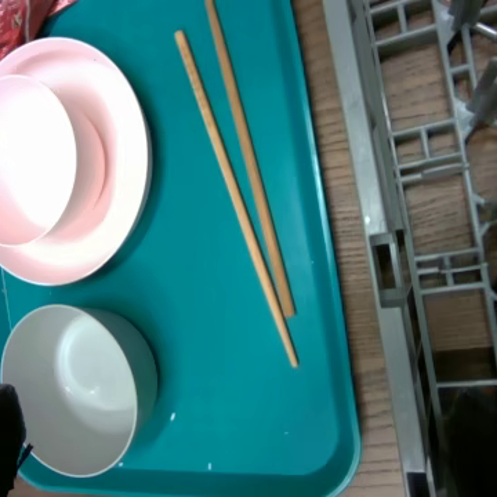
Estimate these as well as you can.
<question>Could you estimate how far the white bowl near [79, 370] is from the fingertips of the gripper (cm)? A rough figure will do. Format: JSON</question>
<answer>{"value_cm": 30}</answer>
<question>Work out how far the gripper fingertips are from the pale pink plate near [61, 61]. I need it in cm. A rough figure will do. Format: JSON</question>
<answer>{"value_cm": 32}</answer>
